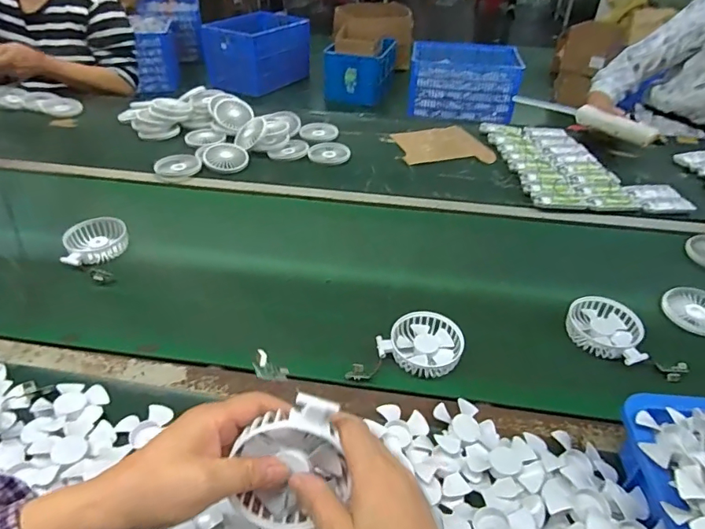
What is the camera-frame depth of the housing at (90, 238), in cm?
74.2
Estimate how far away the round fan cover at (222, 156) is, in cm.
96.4
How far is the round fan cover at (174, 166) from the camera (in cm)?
95.1
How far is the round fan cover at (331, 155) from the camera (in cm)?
102.2
